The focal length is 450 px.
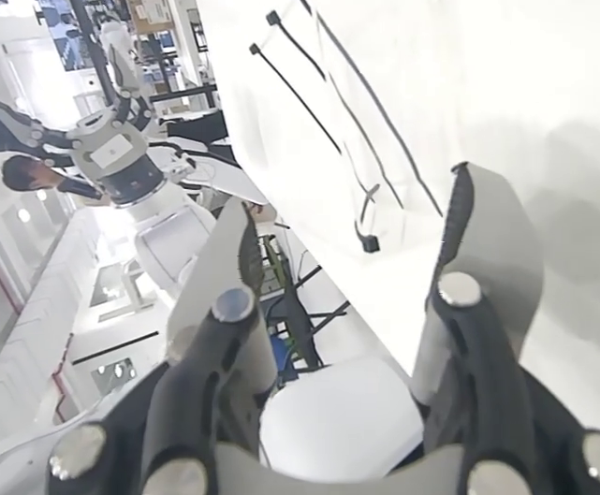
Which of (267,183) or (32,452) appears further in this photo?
(32,452)

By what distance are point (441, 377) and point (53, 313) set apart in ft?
21.71

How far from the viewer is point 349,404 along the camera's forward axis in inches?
20.56

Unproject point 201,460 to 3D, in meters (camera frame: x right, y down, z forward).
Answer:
(-0.013, 0.029, 0.064)

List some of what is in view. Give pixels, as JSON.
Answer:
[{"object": "zip ties", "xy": [317, 68]}]

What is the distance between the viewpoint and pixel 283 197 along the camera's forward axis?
46.5cm

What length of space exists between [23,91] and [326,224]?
613.9 cm

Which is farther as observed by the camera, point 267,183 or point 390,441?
point 267,183

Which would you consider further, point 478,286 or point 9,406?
point 9,406

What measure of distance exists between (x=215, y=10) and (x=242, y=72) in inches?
4.76

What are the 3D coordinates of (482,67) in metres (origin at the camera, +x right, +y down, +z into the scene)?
(0.056, -0.055, 0.117)

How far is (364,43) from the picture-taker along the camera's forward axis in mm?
183

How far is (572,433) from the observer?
0.208ft

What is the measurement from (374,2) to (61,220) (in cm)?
727.8

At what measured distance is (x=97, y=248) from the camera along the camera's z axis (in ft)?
21.20

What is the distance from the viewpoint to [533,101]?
10.3 cm

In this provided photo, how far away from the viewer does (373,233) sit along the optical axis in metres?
0.24

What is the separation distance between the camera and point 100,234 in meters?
6.53
